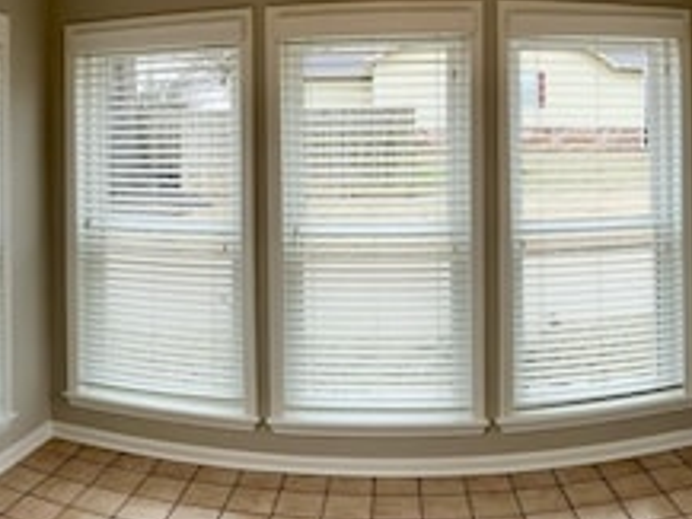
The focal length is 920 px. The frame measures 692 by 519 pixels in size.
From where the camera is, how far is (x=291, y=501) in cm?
351

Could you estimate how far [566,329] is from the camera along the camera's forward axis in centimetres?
382

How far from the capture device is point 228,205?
377 cm

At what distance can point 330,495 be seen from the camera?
11.7 ft

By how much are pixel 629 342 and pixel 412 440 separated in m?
1.01

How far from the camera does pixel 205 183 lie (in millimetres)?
3784

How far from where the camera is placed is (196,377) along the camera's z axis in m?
3.89

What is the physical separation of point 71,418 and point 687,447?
2.71 meters

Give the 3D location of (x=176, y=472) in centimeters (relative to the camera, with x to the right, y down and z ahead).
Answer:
(-71, 89, 378)

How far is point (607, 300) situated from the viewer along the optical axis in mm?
3859

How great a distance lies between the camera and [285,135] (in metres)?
3.69

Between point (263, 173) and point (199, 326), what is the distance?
2.31ft

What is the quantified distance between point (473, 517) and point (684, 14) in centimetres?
218

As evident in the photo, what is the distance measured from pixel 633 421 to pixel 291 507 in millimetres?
1523

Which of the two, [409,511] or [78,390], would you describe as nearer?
[409,511]

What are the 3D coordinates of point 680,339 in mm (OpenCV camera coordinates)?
(1412, 342, 3975)

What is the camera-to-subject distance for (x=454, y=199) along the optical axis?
369 cm

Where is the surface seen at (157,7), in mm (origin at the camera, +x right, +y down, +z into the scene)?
(-773, -1024, 3774)

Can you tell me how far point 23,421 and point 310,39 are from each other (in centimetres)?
201
